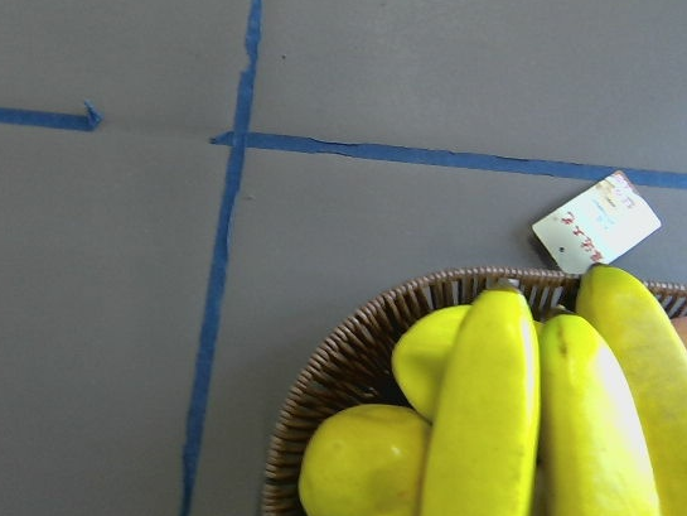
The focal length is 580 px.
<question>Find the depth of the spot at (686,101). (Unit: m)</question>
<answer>0.376 meters</answer>
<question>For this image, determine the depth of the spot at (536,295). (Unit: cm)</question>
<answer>30.9 centimeters</answer>
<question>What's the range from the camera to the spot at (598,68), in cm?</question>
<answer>37.8 centimeters</answer>
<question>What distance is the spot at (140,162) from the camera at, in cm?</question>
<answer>35.6 centimeters</answer>
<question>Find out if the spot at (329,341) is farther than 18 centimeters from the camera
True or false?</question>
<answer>True</answer>
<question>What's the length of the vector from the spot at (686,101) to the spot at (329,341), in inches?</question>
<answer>10.9 inches</answer>
